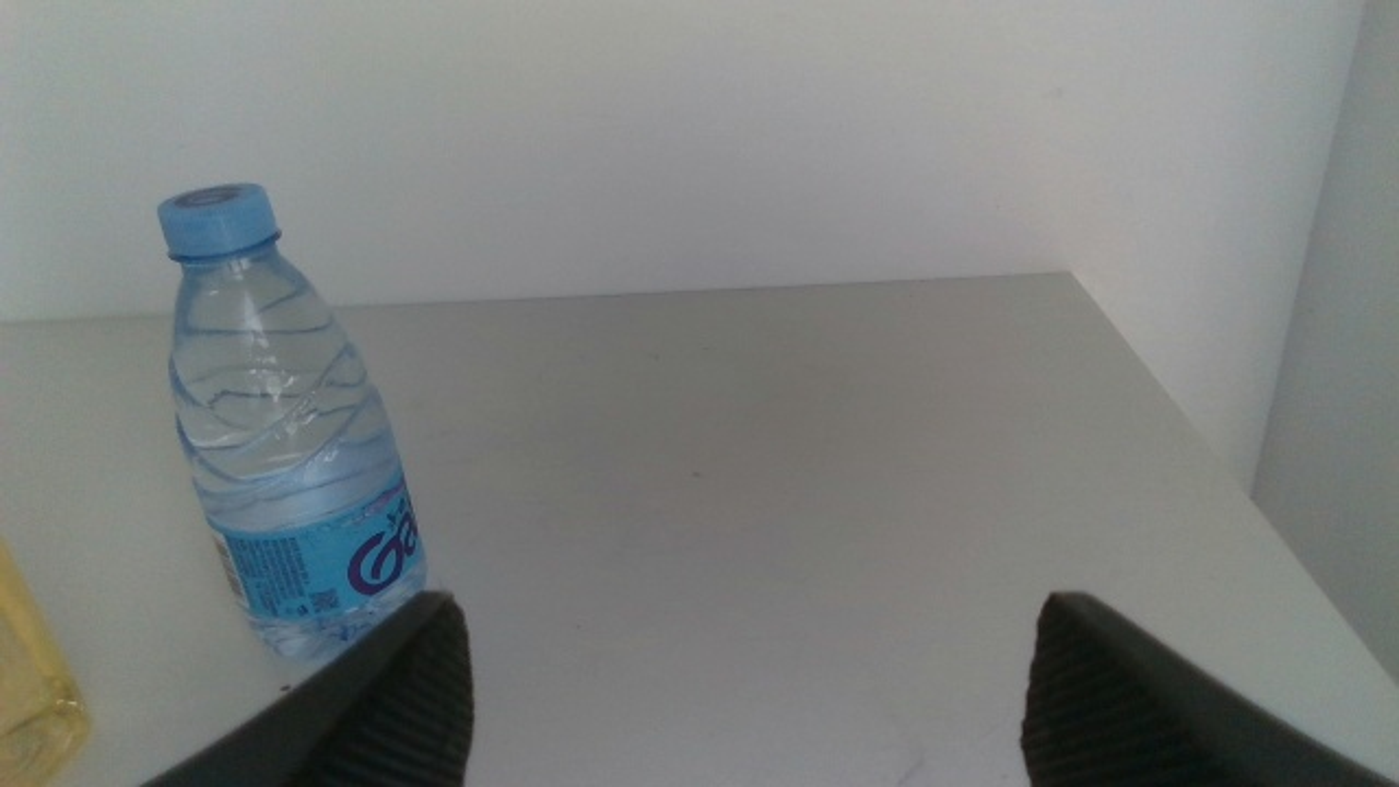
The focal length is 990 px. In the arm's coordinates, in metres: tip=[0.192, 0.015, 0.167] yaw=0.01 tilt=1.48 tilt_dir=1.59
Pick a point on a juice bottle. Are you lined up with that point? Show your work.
Juice bottle: at (27, 667)
Going straight down, the gripper lands: below the picture
Gap right in the picture ≈ -0.237 m
Gap up in the picture ≈ 0.161 m
Picture right, in the arm's axes = (cos(yaw), sin(yaw)) = (cos(0.01), sin(0.01)) = (1.000, 0.010)
Picture up, in the arm's axes = (-sin(yaw), cos(yaw)) = (-0.010, 1.000)
Move = gap right × picture right + gap up × picture up = -0.237 × (1.000, 0.010) + 0.161 × (-0.010, 1.000) = (-0.239, 0.159) m
Target = tip + move = (0.192, 0.015) + (-0.239, 0.159) = (-0.047, 0.174) m
Length of the move = √((-0.239)² + 0.159²) = 0.287 m
Lined up (within 0.02 m)? 0.287 ≥ 0.02, so no
